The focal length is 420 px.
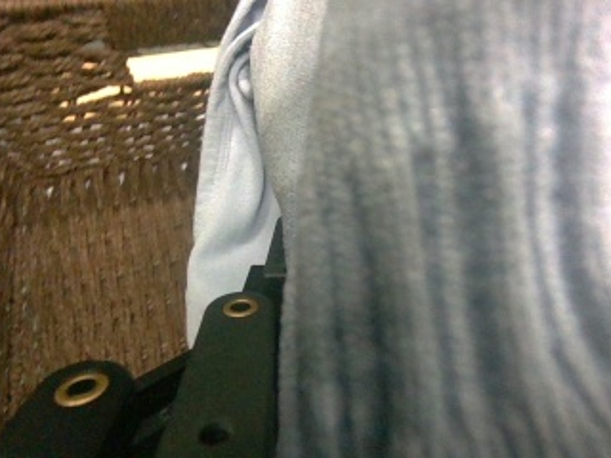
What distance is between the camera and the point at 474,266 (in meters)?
0.060

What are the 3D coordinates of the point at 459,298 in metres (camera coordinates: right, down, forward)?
(0.022, 0.010, 0.059)

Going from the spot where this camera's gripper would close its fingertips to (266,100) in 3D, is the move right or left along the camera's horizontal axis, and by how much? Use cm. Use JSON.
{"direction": "left", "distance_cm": 2.4}

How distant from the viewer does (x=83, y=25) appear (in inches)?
8.12

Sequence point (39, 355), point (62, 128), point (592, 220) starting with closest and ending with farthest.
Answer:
point (592, 220) < point (39, 355) < point (62, 128)

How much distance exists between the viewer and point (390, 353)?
2.43 inches

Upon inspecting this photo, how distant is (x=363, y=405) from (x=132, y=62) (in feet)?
0.751

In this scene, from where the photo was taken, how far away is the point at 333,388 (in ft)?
0.209

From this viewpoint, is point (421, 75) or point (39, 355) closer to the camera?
point (421, 75)

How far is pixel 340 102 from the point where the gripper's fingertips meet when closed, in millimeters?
49

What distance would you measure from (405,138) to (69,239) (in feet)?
0.833

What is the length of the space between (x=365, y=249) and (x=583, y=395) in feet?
0.119

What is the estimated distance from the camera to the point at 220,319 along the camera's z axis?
7.4 cm

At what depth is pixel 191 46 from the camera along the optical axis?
0.773ft

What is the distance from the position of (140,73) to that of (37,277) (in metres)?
0.132

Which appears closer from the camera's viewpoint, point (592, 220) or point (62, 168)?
point (592, 220)

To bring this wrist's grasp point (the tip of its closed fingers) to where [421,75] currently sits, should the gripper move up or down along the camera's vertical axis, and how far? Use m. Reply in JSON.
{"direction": "up", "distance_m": 0.026}

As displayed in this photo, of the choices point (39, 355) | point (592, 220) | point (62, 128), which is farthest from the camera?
point (62, 128)

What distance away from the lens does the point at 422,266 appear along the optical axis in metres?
0.061

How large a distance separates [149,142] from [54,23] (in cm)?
8.8

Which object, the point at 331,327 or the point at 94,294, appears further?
the point at 94,294

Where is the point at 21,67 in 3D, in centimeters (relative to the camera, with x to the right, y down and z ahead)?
(-14.4, -8.2, 21.6)

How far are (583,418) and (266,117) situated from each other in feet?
0.290

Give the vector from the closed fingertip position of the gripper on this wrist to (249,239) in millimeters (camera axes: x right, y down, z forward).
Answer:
(-35, 2, 43)

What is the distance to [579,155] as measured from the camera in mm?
59

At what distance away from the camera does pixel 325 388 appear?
0.064 m

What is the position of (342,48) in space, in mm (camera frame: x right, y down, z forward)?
(6, -31, 70)
